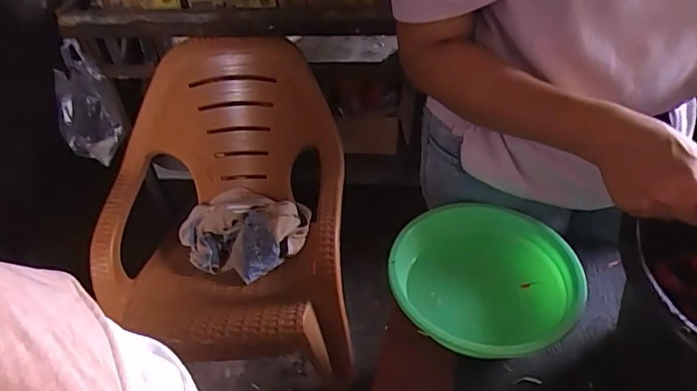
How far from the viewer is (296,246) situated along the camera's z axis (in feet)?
4.263

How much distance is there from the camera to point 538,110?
528 millimetres

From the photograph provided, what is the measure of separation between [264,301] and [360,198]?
1.878 ft

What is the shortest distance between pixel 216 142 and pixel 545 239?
0.981m

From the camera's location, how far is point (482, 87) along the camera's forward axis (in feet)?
1.844

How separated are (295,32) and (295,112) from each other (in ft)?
0.685

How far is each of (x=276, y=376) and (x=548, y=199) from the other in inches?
39.86

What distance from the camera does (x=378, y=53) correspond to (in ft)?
7.829

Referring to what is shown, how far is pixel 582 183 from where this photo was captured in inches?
26.63

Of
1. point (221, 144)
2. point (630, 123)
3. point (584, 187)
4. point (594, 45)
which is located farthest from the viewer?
point (221, 144)

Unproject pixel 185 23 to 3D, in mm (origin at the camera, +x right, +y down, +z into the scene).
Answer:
(-393, -415, 1255)

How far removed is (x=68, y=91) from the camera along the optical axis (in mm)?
1441

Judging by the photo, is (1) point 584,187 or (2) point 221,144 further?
(2) point 221,144

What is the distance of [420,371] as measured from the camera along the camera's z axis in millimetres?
627

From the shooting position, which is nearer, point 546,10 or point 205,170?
point 546,10

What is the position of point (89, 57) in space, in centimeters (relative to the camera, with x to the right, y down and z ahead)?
(-70.1, -37.4, 140.9)

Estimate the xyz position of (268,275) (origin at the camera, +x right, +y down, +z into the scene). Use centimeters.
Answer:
(-19.4, 19.4, 126.2)

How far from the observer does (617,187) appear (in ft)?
1.644

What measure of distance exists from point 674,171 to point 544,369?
30.9cm

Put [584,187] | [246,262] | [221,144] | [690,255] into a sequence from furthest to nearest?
[221,144], [246,262], [584,187], [690,255]

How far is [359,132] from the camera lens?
152.0 centimetres

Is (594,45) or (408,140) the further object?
(408,140)

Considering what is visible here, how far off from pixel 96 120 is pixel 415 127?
917mm
